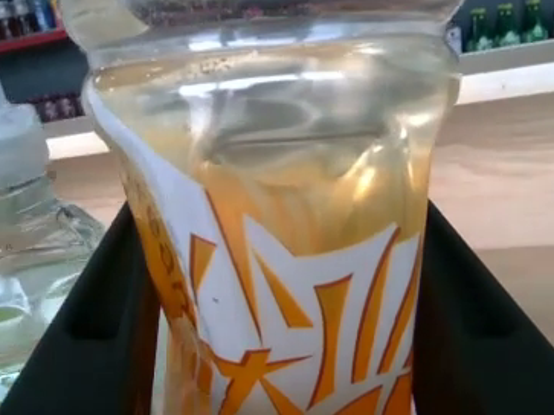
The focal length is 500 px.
please estimate depth for the spot at pixel (58, 63)
Answer in millimeters. Roughly is fine. Reply in plain English. -> The depth of the spot at pixel (58, 63) is 2003 millimeters.
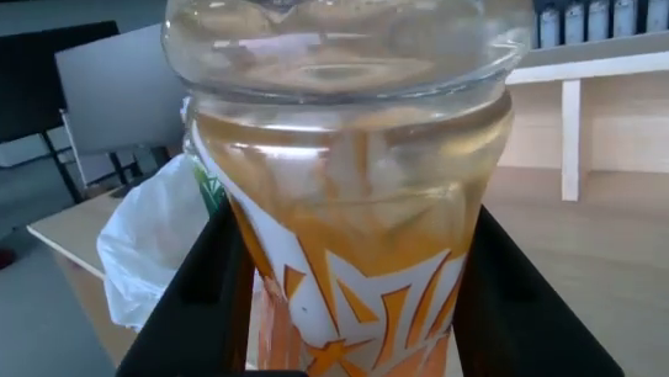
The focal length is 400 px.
please estimate depth for the spot at pixel (568, 129)
Answer in millimeters. Roughly is fine. Reply in plain English. -> The depth of the spot at pixel (568, 129) is 501 millimeters.
